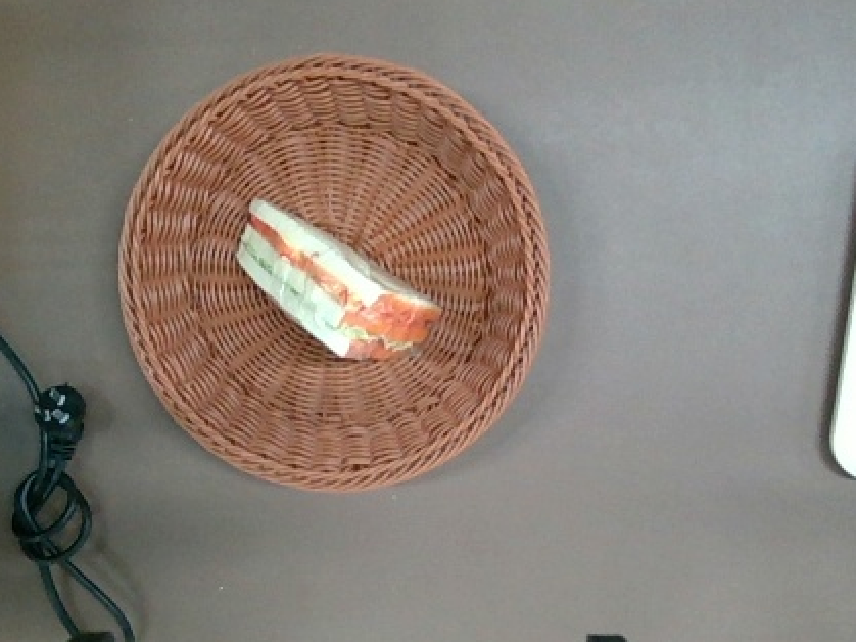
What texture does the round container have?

A woven wicker texture

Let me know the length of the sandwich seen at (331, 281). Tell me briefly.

Around 5.6 inches long.

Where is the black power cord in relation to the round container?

The cord is to the left of the container, near its lower side.

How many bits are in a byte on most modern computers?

Eight bits

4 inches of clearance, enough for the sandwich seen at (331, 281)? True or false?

true

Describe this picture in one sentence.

A sandwich sits in a round brown wicker basket on a grey surface, with a knotted black power cord to the left and part of a white object at the right edge.

